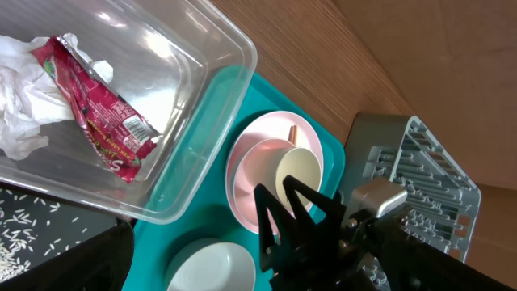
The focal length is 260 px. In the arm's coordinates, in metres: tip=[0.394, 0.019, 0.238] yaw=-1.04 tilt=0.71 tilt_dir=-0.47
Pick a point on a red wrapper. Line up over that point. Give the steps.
Red wrapper: pixel (117, 129)
Going straight down, the gripper lands at: (135, 160)
Error right in the picture: about -0.015 m
Error up in the picture: about 0.031 m
Picture right, in the arm's axes = (cos(yaw), sin(yaw)) = (cos(-1.04), sin(-1.04)) = (0.506, -0.862)
Picture up, in the arm's axes = (-sin(yaw), cos(yaw)) = (0.862, 0.506)
Move = error right * picture right + error up * picture up = -0.015 * (0.506, -0.862) + 0.031 * (0.862, 0.506) = (0.019, 0.029) m
Goal = tip + move = (0.394, 0.019) + (0.019, 0.029) = (0.413, 0.048) m
Distance to move = sqrt(0.019^2 + 0.029^2) = 0.035 m
Lined up already (within 0.02 m)? 0.035 >= 0.02, so no
